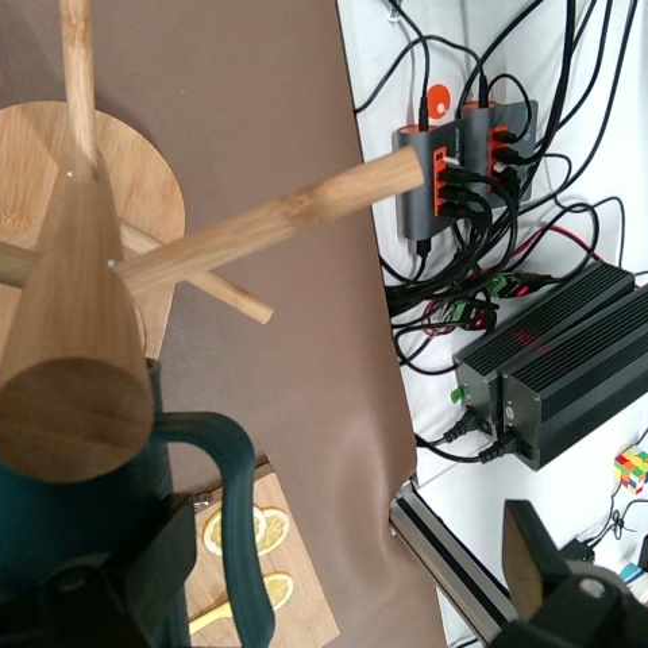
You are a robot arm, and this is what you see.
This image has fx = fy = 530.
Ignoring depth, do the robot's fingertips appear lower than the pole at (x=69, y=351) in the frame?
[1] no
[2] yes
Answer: [2]
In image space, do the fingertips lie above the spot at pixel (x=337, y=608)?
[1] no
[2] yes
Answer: [2]
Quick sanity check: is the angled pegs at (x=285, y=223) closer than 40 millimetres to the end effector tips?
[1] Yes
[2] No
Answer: [2]
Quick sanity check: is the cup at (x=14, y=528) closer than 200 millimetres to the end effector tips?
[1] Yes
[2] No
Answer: [1]
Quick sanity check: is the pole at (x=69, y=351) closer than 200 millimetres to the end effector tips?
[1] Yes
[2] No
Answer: [1]
